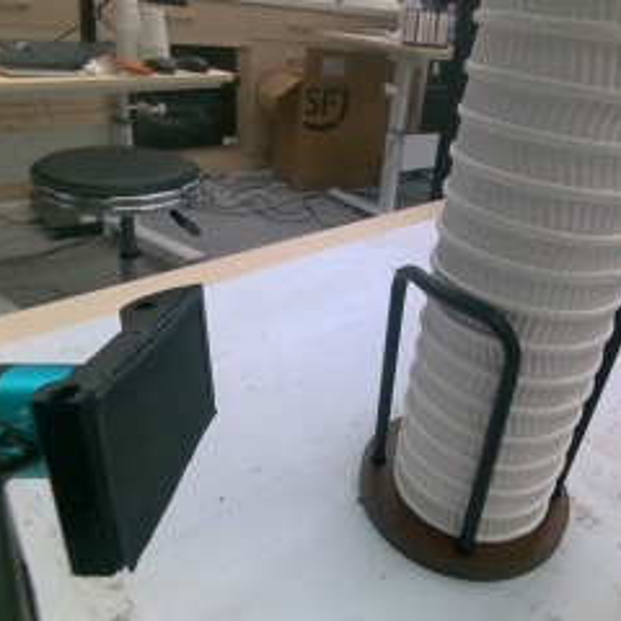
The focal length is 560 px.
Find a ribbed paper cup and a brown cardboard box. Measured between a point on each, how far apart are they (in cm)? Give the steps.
Ribbed paper cup: at (570, 210), depth ≈ 18.1 cm
Brown cardboard box: at (332, 107), depth ≈ 260.1 cm
Difference across the image ≈ 94.5 cm
Depth difference = 260.1 - 18.1 = 242.0 cm
Straight-line distance = √(difference across the image² + depth difference²) = √(94.5² + 242.0²) = 259.8 cm
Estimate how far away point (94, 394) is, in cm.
6.5
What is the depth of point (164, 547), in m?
0.248
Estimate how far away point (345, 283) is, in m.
0.498
